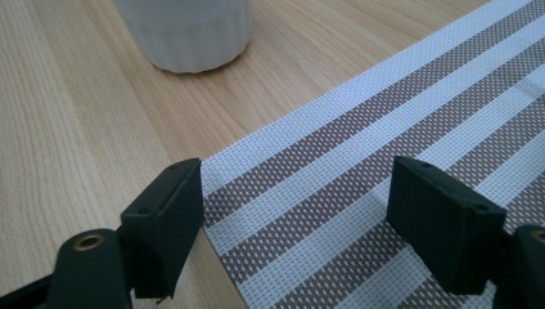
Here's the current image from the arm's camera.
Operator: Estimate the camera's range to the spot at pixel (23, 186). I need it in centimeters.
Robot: That's 11 centimeters.
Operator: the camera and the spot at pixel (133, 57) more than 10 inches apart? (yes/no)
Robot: no
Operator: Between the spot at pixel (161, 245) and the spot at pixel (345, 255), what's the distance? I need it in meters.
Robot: Straight line: 0.06 meters.
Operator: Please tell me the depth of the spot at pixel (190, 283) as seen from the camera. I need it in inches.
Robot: That's 4 inches.
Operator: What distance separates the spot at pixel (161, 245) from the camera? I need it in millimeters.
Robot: Around 62 millimeters.
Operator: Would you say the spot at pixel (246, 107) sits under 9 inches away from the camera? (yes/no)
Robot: yes
